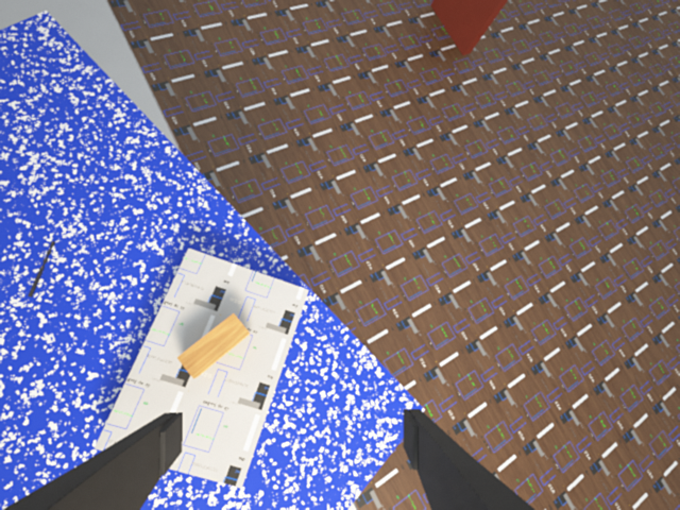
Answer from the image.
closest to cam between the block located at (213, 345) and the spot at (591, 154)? block located at (213, 345)
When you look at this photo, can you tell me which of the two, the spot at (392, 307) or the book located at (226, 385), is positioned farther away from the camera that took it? spot at (392, 307)
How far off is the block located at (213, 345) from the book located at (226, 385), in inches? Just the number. 1.8
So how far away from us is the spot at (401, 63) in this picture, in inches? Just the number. 53.9
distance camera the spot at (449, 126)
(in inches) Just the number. 52.8
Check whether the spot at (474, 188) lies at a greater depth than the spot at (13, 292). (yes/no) yes
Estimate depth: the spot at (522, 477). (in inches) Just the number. 41.6
